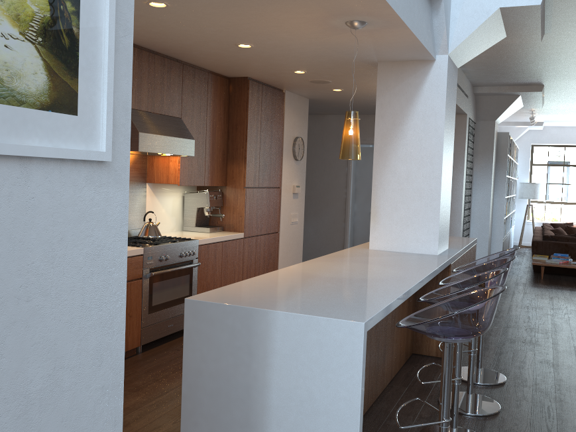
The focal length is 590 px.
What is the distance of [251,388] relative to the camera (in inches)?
108

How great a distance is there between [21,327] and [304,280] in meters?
2.43

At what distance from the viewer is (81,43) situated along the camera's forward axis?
3.94ft

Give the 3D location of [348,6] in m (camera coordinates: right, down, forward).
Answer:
(0.36, -1.25, 3.50)

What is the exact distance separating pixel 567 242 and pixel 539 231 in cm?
234

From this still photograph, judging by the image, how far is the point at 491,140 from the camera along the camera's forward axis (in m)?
9.64

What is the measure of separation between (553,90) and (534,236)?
3.02 meters

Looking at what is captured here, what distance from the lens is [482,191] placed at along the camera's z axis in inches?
383

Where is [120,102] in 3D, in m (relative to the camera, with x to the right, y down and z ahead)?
(-0.38, -0.26, 1.33)

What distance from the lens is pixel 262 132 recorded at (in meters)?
6.49

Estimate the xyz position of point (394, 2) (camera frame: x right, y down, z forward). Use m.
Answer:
(0.64, -1.29, 3.51)

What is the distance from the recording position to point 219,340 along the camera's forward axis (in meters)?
2.79

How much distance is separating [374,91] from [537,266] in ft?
17.2

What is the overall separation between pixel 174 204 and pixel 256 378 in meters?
3.62

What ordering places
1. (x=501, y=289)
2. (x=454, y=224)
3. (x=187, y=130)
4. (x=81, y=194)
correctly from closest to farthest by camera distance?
(x=81, y=194) → (x=501, y=289) → (x=187, y=130) → (x=454, y=224)

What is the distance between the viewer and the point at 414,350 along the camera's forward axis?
5008 mm

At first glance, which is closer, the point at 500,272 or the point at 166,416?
the point at 500,272

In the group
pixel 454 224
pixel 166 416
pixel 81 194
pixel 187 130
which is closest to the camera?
pixel 81 194

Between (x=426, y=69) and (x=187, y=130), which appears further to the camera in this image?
(x=187, y=130)

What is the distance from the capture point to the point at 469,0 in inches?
187

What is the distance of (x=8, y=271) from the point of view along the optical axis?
1088 millimetres

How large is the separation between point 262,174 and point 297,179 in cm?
101

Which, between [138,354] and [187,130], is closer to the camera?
[138,354]
